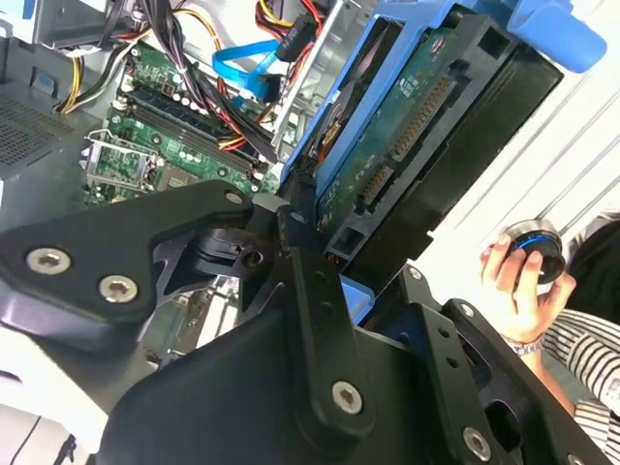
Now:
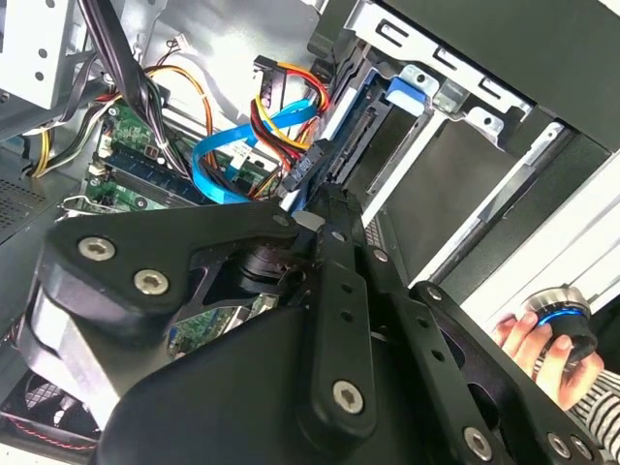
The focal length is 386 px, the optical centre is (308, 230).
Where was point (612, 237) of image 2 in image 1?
[578, 170]
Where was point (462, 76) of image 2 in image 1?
out of view
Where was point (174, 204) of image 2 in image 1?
[187, 140]
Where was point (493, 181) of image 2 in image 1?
hidden
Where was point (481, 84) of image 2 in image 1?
out of view
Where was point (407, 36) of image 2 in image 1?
out of view
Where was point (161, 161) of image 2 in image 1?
[176, 97]
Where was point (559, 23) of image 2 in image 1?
out of view
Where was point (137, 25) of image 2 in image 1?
out of view
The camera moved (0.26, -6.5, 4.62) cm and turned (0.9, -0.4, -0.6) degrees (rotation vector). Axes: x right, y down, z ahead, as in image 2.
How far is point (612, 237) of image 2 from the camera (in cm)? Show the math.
Match in image 1: (578, 170)
Lens distortion: small
Without the rotation = (578, 170) rotated by (-0.9, 0.4, 0.6) degrees = (582, 179)
Disparity in y = 179 - 237 = -58 px
Pixels from centre = 179 - 230 = -51 px
Depth = (focal length · move down - pixels from centre · move ahead) / disparity = (386 · (-6.5) - (-51) · 4.62) / (-58) = (-2509 - (-235.62)) / (-58) = -2273.38 / (-58) = 39.2 cm
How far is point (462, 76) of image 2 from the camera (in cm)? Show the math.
Match in image 1: out of view, so can't triangulate
Depth ≈ 14.9 cm
